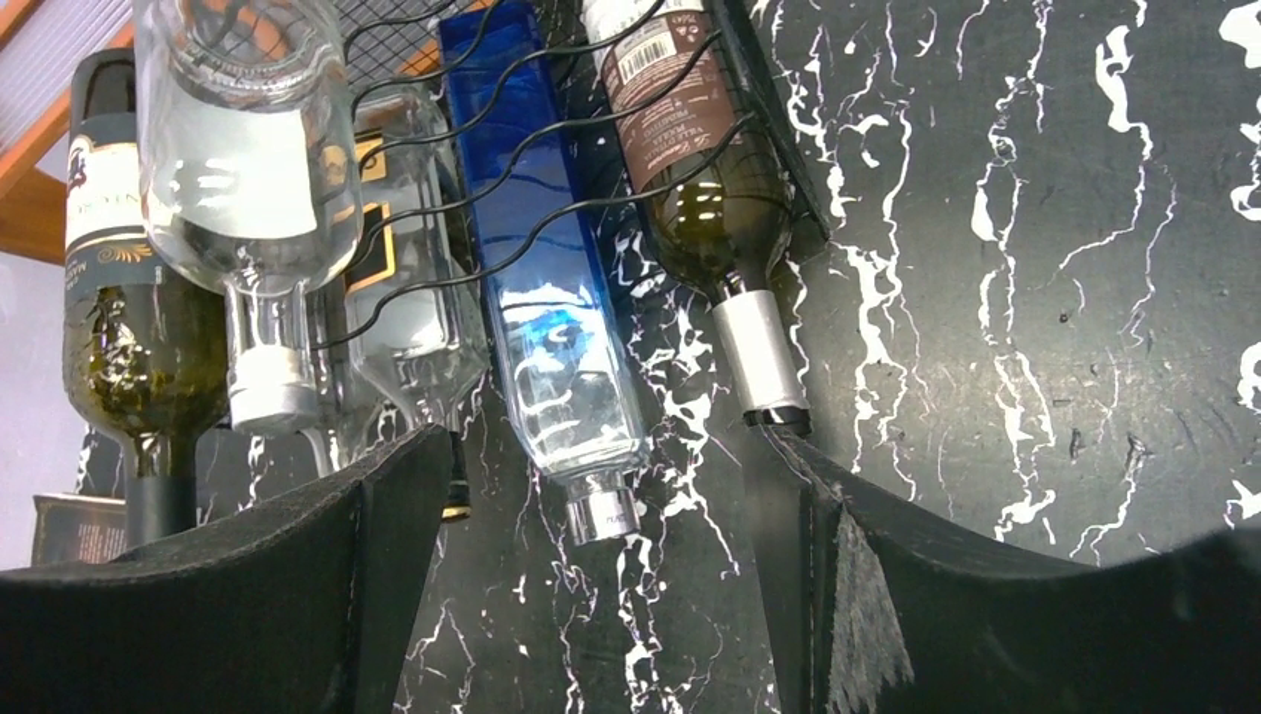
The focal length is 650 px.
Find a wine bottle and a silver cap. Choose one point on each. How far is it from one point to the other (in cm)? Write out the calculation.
Wine bottle: pixel (716, 234), depth ≈ 29.5 cm
Silver cap: pixel (601, 513), depth ≈ 30.4 cm
Gap across the image ≈ 14.0 cm
Depth gap = 30.4 − 29.5 = 0.9 cm
Straight-line distance = √(gap across the image² + depth gap²) = √(14.0² + 0.9²) = 14.0 cm
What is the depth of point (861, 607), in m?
0.080
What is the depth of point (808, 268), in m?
0.345
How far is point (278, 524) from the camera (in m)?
0.086
